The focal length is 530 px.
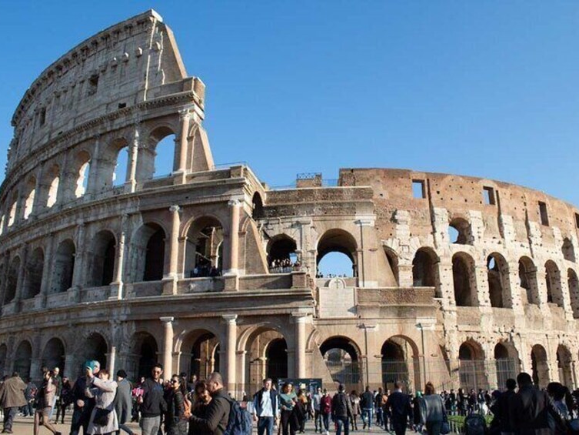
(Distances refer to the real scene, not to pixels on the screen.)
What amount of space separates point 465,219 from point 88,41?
69.1 ft

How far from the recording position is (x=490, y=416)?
15227mm

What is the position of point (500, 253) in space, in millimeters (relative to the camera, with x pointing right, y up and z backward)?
(10525, -1807, -26575)

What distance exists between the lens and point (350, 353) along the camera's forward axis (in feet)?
86.0

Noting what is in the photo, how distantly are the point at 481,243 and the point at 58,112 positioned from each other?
2260 centimetres

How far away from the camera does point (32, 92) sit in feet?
103

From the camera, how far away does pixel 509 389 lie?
6732 millimetres

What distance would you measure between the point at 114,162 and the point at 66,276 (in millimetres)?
5653

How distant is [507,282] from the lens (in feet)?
86.5

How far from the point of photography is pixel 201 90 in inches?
920

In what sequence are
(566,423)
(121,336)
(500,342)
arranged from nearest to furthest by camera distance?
1. (566,423)
2. (121,336)
3. (500,342)

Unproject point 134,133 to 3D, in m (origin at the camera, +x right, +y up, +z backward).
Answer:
(-6.76, 3.67, -23.49)

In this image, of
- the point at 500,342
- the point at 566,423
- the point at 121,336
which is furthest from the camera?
the point at 500,342

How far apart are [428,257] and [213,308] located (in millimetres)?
12168

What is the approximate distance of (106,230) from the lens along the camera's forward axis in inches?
897

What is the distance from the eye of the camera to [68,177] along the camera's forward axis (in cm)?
2537

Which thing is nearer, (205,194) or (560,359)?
(205,194)

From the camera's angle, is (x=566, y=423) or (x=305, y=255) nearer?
(x=566, y=423)

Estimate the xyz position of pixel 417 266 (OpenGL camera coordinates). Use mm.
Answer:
(6579, -2498, -27468)

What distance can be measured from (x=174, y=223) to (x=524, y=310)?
17.3 m

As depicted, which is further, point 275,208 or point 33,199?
point 33,199

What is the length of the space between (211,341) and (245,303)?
5.01 meters

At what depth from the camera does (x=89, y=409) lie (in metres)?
7.59
